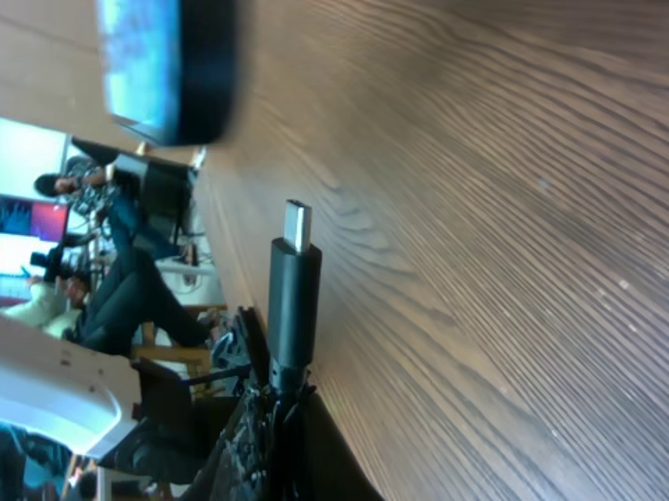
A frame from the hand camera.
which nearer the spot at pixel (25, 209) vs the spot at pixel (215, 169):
the spot at pixel (215, 169)
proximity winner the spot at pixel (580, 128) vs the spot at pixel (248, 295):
the spot at pixel (580, 128)
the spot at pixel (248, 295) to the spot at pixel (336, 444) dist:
517 millimetres
